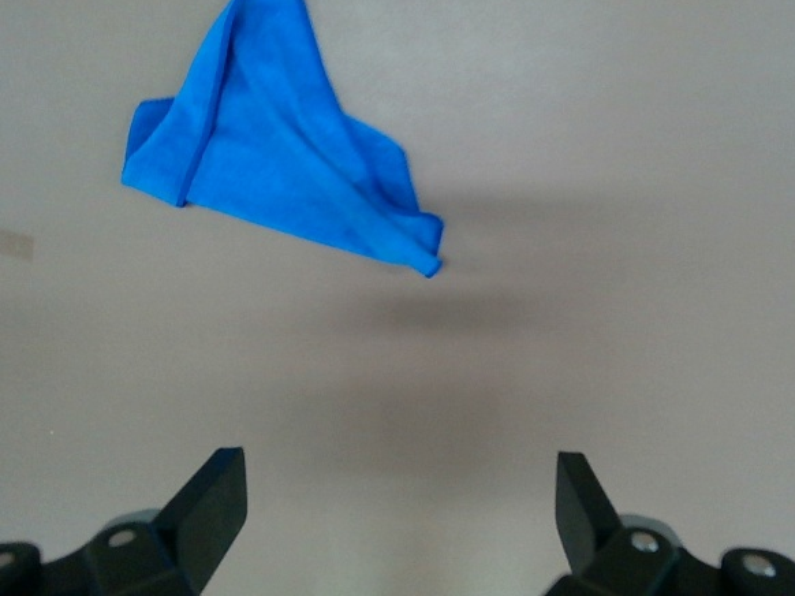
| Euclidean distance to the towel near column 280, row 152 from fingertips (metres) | 0.354 |
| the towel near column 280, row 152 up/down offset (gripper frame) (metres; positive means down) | -0.126 |
